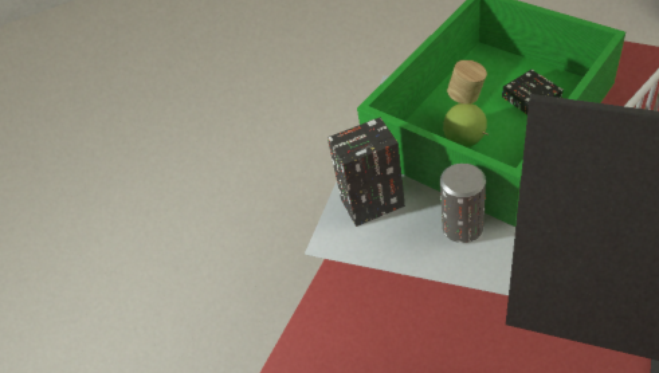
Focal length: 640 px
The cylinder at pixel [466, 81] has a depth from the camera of 1046 mm.
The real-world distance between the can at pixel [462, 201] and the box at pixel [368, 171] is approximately 150 mm.
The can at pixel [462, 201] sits 909 mm from the camera.
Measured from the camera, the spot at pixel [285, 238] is 1905 mm away.
